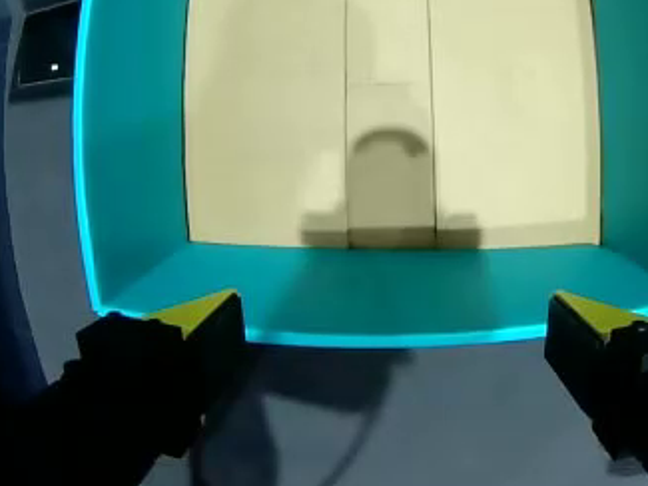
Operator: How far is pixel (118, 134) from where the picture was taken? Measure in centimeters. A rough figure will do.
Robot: 26 centimeters
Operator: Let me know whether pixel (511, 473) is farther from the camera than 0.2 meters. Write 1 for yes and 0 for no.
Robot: 1
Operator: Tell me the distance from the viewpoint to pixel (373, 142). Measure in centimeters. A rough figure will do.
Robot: 32 centimeters
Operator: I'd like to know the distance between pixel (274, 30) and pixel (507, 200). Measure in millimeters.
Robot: 236 millimeters
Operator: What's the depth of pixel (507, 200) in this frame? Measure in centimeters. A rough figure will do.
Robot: 31 centimeters
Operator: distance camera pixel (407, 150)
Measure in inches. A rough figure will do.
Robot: 12 inches
